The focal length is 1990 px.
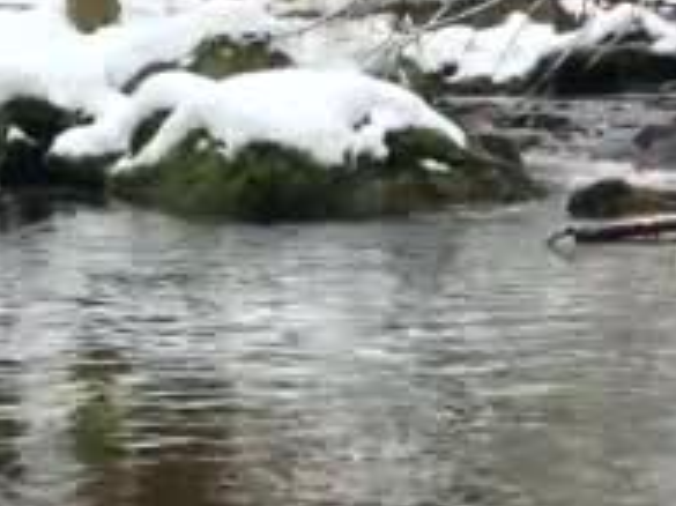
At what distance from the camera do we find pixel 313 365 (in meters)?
8.96

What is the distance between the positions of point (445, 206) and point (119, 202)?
251cm

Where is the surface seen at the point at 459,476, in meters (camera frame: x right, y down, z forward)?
(0.43, 0.79, 7.02)

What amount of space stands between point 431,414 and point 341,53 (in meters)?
9.97

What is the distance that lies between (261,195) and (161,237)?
4.16 ft

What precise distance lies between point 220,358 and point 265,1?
869cm

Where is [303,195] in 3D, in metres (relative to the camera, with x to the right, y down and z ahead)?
(-0.25, -0.41, 14.26)

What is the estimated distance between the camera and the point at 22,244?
12.8 m

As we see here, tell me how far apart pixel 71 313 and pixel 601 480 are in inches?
160

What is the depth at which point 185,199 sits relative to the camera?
47.4 ft

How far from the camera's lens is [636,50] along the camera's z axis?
75.1ft

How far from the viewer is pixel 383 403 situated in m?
8.19

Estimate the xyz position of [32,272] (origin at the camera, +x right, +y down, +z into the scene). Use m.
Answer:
(-1.80, 0.11, 11.65)

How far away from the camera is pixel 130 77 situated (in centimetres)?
1662

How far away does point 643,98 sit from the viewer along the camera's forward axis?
21.6 metres

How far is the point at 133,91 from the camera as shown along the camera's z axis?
16.6 metres

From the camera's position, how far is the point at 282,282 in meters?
11.3

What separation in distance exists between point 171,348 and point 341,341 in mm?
824
